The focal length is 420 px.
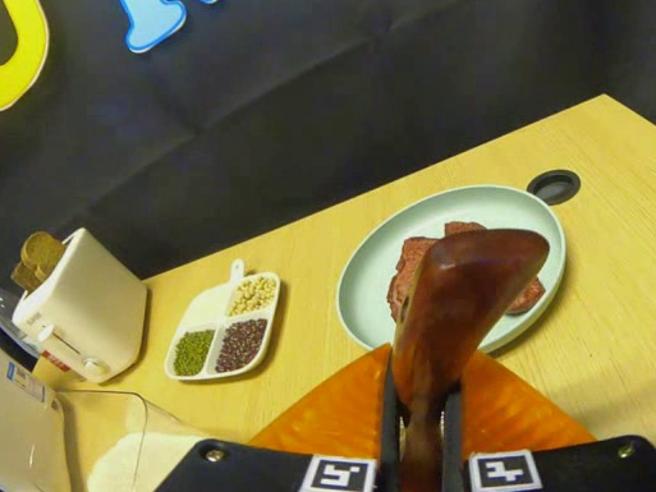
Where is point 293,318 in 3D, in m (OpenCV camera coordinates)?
(-0.036, 0.083, 0.404)

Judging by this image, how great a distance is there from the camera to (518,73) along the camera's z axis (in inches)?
18.53

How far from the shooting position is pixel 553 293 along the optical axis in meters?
0.25

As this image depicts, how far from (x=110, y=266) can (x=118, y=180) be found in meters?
0.18

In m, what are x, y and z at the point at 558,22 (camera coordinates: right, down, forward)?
(0.299, -0.335, 0.408)

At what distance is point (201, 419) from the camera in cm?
35.8

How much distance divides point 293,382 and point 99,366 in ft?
0.98

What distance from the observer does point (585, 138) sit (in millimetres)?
357

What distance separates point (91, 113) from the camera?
568mm

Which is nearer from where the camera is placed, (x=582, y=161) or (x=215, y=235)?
(x=582, y=161)

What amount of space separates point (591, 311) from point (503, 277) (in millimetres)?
221

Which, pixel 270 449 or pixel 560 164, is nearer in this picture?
pixel 270 449

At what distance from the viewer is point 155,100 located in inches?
22.00

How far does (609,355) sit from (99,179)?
2.453 ft

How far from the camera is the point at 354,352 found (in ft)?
1.09

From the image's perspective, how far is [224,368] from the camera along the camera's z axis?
0.38m

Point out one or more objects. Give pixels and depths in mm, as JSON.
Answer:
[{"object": "wooden spoon", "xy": [452, 307], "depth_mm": 77}]

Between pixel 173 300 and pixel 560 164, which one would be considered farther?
pixel 173 300
